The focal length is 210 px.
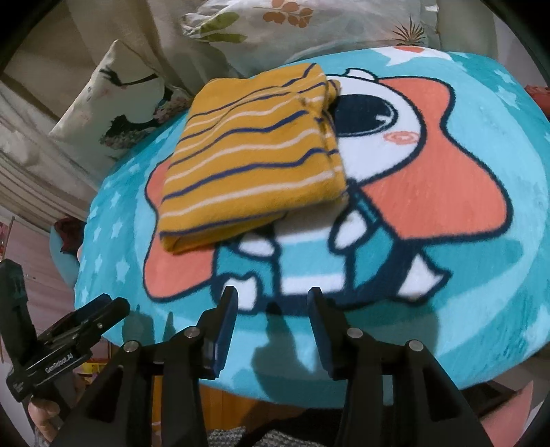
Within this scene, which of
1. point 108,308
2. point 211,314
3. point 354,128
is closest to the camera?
point 211,314

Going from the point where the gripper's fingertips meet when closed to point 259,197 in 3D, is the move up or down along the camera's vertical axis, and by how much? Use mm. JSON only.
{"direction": "up", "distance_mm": 65}

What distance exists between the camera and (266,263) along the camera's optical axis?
0.620 ft

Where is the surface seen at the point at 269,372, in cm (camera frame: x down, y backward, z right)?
(11.4, -15.1, -0.2)

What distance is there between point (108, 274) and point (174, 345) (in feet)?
1.270

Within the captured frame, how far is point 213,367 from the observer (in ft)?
0.214

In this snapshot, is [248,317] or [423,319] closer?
[423,319]

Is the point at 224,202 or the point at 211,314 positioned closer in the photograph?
the point at 211,314

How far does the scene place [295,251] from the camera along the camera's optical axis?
181mm

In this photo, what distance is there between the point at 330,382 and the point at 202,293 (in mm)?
149

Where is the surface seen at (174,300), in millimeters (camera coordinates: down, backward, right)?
(74, -220, -113)

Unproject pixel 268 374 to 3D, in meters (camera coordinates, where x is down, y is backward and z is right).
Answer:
(0.116, -0.151, -0.003)

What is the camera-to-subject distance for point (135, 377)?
50 mm

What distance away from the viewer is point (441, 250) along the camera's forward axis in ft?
0.420

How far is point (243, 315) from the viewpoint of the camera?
0.180m

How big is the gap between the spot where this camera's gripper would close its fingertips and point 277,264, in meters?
0.057

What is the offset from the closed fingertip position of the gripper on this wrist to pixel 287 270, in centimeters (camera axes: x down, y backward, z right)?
(-0.8, -4.9, 1.2)

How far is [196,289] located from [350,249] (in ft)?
0.519

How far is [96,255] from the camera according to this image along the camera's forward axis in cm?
38.5

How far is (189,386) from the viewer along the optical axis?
50 mm

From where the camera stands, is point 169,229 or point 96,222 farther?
point 96,222

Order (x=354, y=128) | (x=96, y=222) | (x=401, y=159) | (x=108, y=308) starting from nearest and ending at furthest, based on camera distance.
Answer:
1. (x=108, y=308)
2. (x=401, y=159)
3. (x=354, y=128)
4. (x=96, y=222)

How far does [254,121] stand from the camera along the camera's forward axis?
6.83 inches

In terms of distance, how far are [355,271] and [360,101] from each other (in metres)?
0.209

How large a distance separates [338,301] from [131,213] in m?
0.390

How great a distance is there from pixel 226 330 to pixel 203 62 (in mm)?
514

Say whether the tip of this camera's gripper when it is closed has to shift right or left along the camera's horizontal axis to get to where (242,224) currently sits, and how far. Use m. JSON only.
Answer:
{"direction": "left", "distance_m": 0.028}
